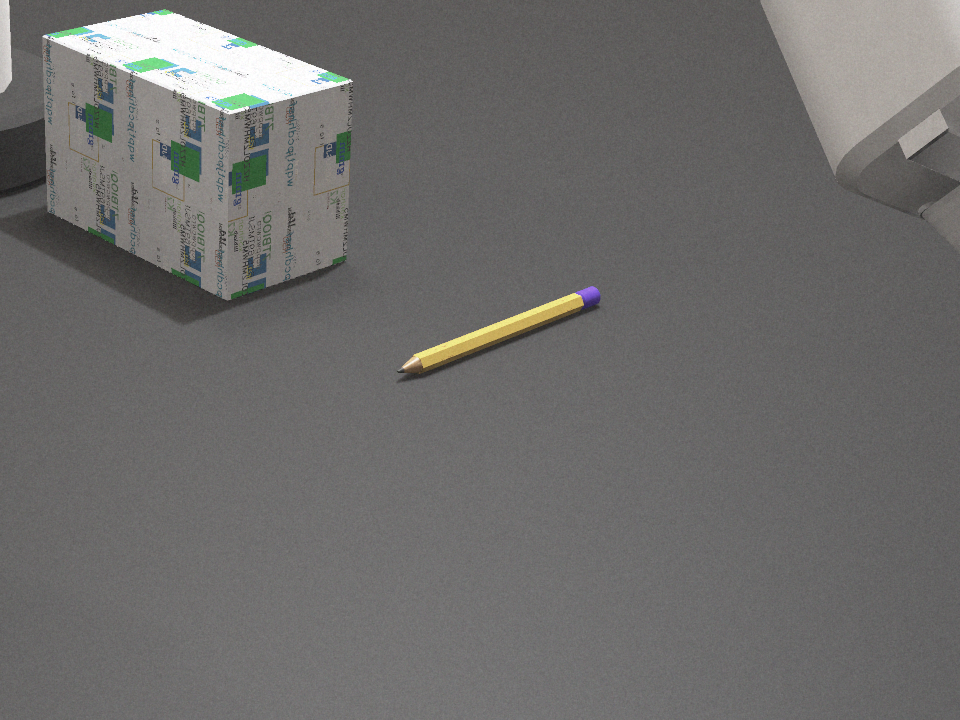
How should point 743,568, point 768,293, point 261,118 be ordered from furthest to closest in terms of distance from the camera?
point 768,293, point 261,118, point 743,568

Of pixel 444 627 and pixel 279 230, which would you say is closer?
pixel 444 627

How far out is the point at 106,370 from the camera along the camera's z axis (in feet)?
2.479

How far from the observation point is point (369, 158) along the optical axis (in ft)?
3.178

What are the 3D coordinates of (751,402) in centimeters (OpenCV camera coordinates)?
(10.1, 1.6, 76.5)

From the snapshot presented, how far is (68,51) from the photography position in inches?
33.10

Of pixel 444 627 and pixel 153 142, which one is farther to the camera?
pixel 153 142

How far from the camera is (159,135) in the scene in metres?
0.814

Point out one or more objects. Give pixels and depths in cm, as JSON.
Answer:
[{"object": "box", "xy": [198, 150], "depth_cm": 80.0}]

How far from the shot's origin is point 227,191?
795 mm

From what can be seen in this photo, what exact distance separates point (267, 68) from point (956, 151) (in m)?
0.450

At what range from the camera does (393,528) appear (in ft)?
2.191

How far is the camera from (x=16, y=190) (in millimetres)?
905

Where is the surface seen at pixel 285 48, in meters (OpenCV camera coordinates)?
(-0.105, -0.167, 1.110)

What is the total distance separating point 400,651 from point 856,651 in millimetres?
137

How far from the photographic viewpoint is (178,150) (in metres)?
0.809

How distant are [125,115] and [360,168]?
0.156m

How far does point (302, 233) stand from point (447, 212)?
0.101 meters
